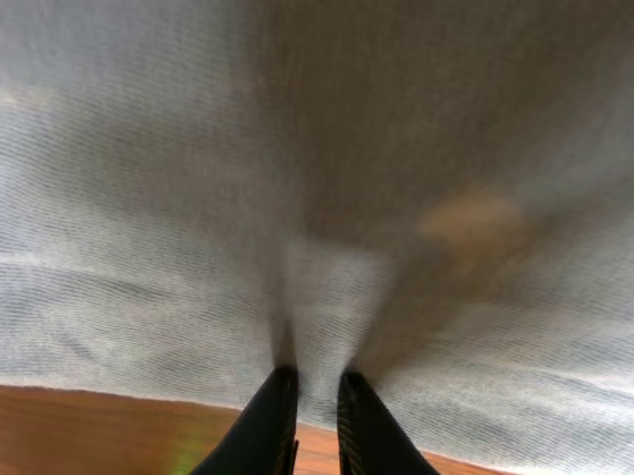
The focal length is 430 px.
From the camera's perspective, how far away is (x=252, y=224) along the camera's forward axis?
2.77 inches

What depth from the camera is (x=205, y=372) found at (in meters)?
0.096

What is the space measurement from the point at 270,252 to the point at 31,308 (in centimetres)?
5.5

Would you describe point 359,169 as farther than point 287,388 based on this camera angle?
No

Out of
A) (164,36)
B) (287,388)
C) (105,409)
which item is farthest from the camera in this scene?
(105,409)

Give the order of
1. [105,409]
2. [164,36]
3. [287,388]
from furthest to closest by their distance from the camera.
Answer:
[105,409] > [287,388] > [164,36]

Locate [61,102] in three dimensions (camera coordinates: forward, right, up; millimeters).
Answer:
(61, -36, 19)

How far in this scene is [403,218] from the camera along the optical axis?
6.4cm

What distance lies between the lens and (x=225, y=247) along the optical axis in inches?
2.94

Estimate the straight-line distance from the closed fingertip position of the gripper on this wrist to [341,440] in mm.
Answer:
12

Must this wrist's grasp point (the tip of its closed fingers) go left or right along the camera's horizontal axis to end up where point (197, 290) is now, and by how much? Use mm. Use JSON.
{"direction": "left", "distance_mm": 23}

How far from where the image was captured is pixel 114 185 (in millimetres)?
69

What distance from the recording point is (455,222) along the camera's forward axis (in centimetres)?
6.3

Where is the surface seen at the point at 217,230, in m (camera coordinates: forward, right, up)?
(0.072, -0.017, 0.001)

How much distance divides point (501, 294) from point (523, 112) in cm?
3.2

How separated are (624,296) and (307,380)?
62 millimetres

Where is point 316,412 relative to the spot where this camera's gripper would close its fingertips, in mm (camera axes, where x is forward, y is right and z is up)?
(5, 0, -7)

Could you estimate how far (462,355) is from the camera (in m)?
0.082

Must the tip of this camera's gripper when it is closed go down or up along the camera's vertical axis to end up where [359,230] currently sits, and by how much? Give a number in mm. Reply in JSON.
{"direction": "up", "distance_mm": 35}

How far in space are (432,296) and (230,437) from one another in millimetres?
39

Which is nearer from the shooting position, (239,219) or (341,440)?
(239,219)

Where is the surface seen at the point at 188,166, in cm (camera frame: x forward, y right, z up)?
(6.5, -1.9, 1.1)

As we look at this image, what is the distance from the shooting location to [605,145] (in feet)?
0.168

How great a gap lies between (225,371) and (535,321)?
0.210 feet

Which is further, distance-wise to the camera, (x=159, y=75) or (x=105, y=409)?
(x=105, y=409)

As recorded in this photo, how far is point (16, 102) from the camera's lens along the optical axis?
6.1 centimetres

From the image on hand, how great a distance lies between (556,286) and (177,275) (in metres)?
0.065
